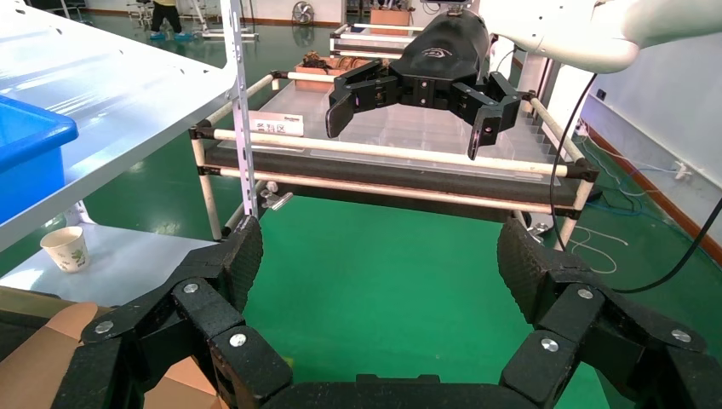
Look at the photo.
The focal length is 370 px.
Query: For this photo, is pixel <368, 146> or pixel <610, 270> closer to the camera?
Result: Pixel <368, 146>
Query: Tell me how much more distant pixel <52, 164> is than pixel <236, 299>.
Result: 0.218m
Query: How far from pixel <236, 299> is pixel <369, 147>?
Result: 1.011m
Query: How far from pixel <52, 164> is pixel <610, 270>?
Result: 2.472m
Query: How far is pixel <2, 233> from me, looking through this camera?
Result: 0.312m
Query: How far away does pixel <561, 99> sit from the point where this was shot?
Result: 1.481m
